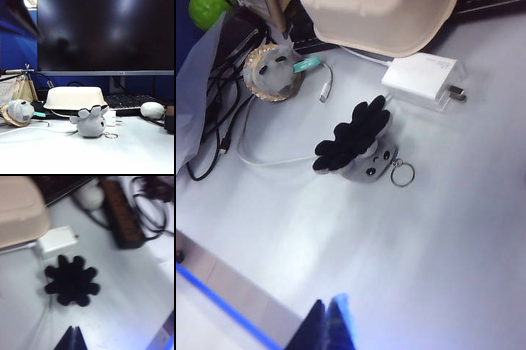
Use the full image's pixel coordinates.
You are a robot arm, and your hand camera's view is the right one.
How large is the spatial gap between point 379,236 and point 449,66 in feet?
0.560

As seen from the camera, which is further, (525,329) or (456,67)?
(456,67)

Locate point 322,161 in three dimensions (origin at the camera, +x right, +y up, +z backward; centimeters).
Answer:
(-2.7, 1.3, -31.2)

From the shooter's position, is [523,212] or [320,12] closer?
[523,212]

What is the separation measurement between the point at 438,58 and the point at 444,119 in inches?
2.23

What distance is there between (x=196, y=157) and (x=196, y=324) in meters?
0.249

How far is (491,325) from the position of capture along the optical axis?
24.3 cm

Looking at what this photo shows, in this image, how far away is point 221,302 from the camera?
1.346ft

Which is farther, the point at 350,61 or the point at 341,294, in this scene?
the point at 350,61

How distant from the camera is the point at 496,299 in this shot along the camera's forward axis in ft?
0.809

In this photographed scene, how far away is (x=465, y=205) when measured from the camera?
28.3 centimetres

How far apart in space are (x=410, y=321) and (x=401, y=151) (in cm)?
15.6

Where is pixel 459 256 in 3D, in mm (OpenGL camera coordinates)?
(89, -67, -271)

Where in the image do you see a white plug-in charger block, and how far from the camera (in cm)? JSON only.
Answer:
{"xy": [421, 78], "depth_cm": 31.4}

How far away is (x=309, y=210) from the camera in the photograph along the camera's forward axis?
1.223 feet

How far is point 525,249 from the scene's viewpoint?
9.75 inches

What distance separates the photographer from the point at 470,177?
0.945 ft

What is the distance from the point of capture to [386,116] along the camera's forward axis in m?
0.299
